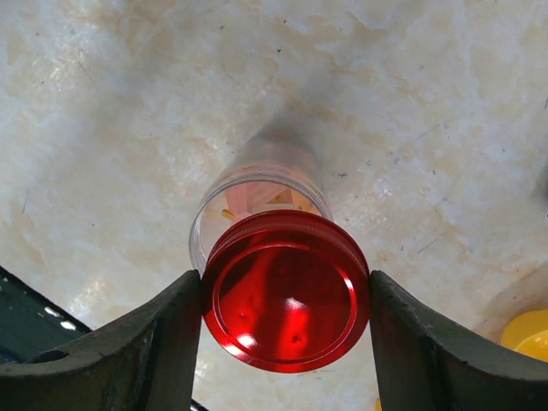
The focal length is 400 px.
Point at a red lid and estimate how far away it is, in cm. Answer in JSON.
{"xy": [286, 269], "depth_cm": 13.5}
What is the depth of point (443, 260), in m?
0.301
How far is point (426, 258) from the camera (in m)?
0.300
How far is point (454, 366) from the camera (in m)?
0.070
